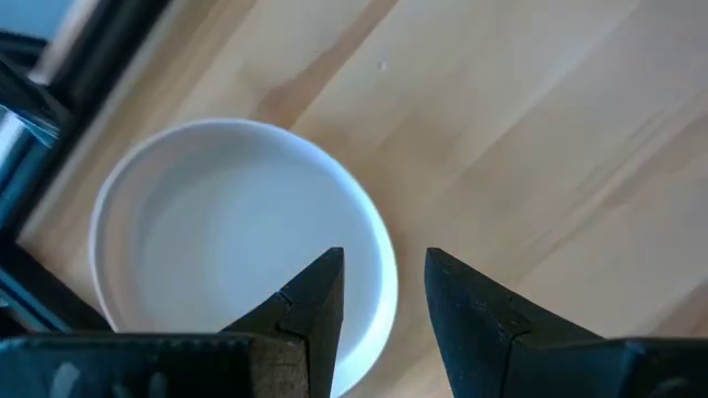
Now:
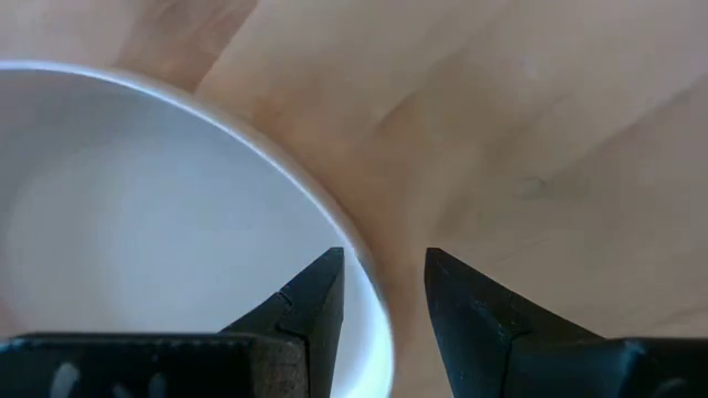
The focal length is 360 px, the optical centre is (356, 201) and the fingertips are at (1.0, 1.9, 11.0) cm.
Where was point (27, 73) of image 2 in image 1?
[205, 127]
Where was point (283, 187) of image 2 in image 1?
[344, 200]
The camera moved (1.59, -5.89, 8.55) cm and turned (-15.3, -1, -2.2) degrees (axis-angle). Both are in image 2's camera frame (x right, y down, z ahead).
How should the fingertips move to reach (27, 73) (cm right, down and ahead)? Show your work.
In image 1: (205, 127)
Lens distortion: small
Without the rotation = (205, 127) rotated by (15.3, 1, 2.2) degrees = (203, 13)
Disparity in x = 203 - 27 = 176 px
Pixels from centre = 203 - 356 = -153 px
Depth = (focal length * move right - pixels from centre * move ahead) / disparity = (360 * 1.59 - (-153) * 8.55) / 176 = (572.4 - (-1308.15)) / 176 = 1880.55 / 176 = 10.7 cm
Right of the camera ≈ -9.9 cm
Down from the camera ≈ -3.9 cm
From the fingertips = (right, down, depth) - fingertips = (-9.9, -3.9, 10.7) - (1.0, 1.9, 11.0) = (-10.9, -5.8, -0.3) cm
Between the fingers? no
